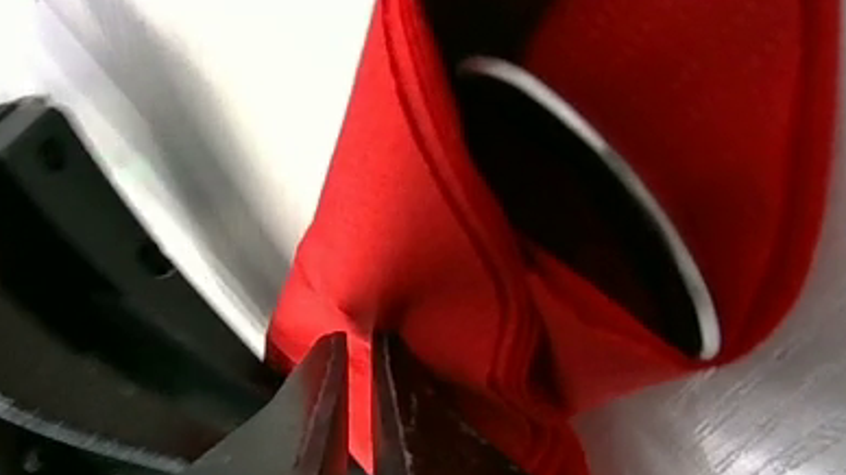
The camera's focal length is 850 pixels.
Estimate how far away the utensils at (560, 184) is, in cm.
9.3
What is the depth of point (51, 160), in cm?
19.0
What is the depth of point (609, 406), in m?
0.126
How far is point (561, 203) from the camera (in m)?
0.099
